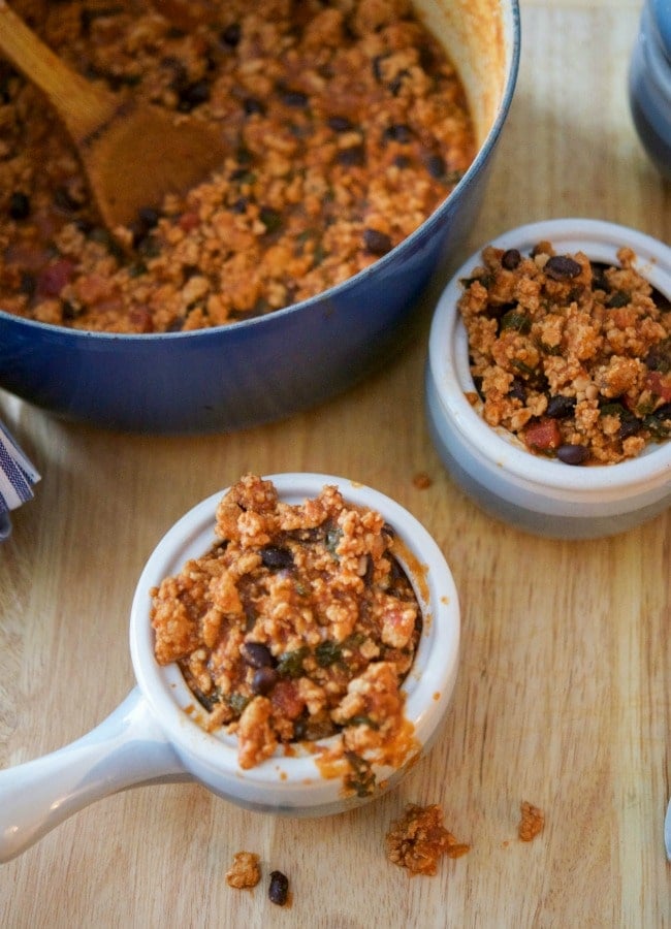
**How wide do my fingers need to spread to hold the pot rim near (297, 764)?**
4 inches

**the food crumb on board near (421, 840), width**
1 inch

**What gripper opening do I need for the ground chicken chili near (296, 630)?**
3 inches

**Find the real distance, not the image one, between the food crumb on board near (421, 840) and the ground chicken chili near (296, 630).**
4 inches

